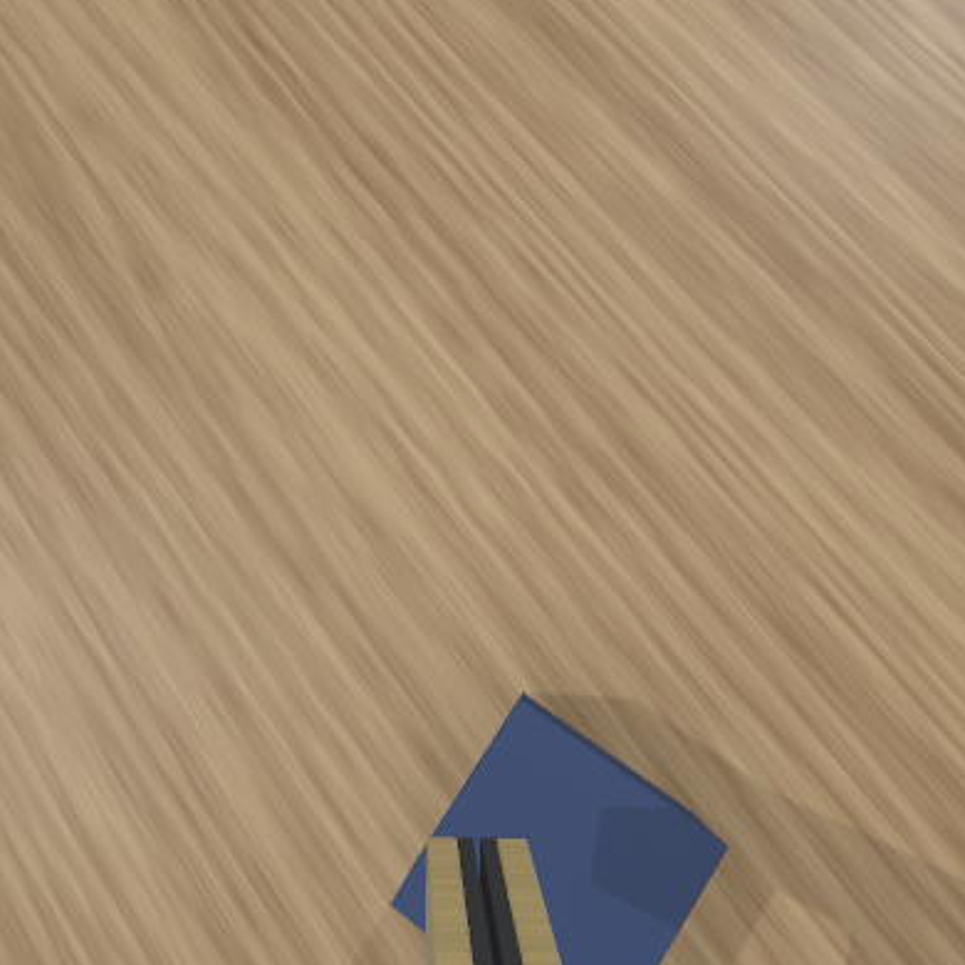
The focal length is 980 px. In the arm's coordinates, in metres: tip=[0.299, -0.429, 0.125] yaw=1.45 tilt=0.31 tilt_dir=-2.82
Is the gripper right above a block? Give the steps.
Block: pixel (582, 847)
Spot straight below the gripper: (489, 831)
Offset right in the picture ≈ 0.014 m
Offset up in the picture ≈ -0.001 m
Picture right, in the arm's axes = (cos(yaw), sin(yaw)) = (cos(1.45), sin(1.45)) = (0.121, 0.993)
Picture up, in the arm's axes = (-sin(yaw), cos(yaw)) = (-0.993, 0.121)
Move = offset right × picture right + offset up × picture up = 0.014 × (0.121, 0.993) + (-0.001) × (-0.993, 0.121) = (0.003, 0.014) m
New position = tip + move = (0.299, -0.429) + (0.003, 0.014) = (0.302, -0.415) m
Length of the move = √(0.003² + 0.014²) = 0.014 m
Lined up (within 0.02 m)? 0.014 < 0.02, so yes
